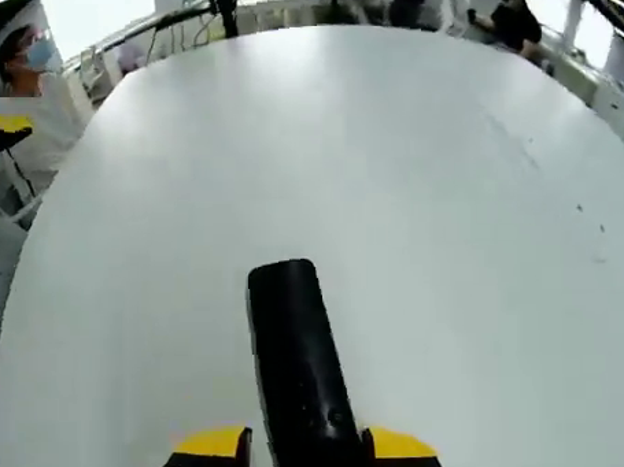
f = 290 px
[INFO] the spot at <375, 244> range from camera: 0.179 m
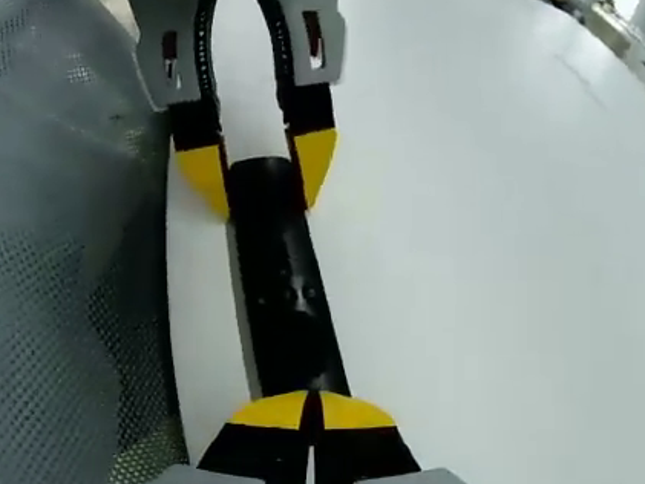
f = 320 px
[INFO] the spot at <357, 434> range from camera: 0.076 m
